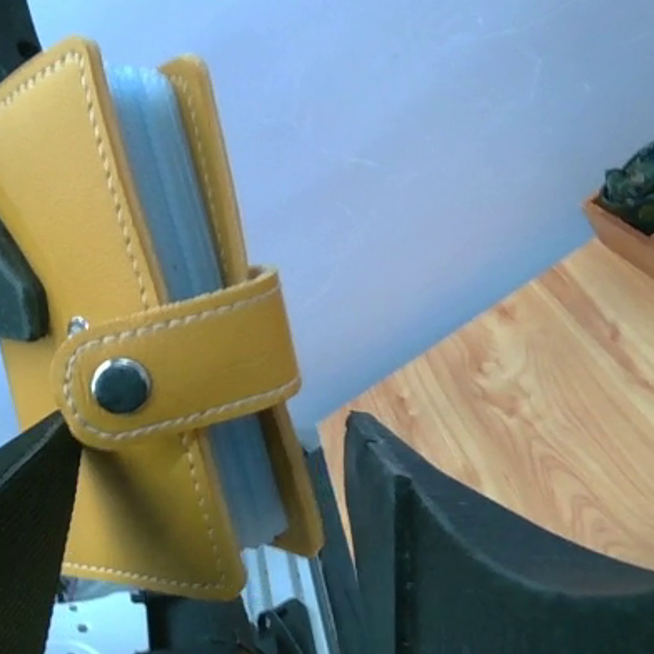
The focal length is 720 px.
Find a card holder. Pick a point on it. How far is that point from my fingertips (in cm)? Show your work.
Where the fingertips would meet: pixel (213, 431), depth: about 14.9 cm
Card holder: pixel (104, 181), depth: about 12.2 cm
Forward = object depth - fingertip depth = 12.2 - 14.9 = -2.7 cm
Right of the fingertips: about -1.8 cm
Down from the fingertips: about -4.6 cm
Straight-line distance = sqrt(forward^2 + right^2 + down^2) = sqrt((-2.7)^2 + (-1.8)^2 + (-4.6)^2) = 5.6 cm
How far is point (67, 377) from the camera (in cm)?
12.7
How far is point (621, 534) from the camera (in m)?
0.433
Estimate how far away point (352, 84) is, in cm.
56.7
